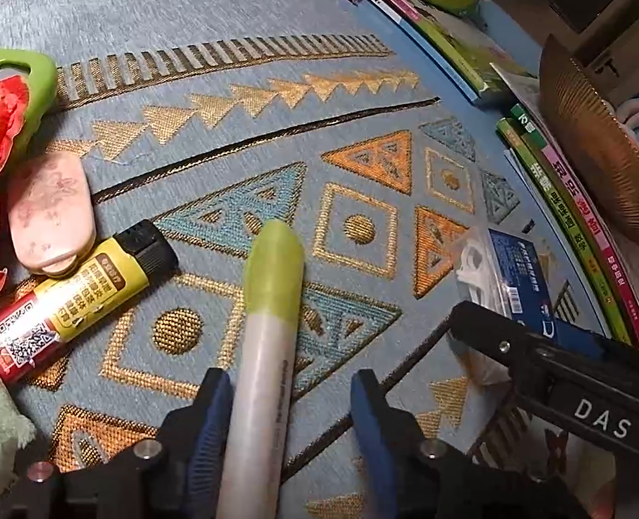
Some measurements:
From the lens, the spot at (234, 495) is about 9.5 cm away.
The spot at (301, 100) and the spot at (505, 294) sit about 15.5 cm from each other.
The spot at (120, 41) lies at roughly 16.4 cm from the camera.
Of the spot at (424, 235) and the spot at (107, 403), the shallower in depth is the spot at (107, 403).
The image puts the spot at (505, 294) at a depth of 16.9 cm.
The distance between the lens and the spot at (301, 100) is 20.4 cm.
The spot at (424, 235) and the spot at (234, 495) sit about 15.9 cm from each other.
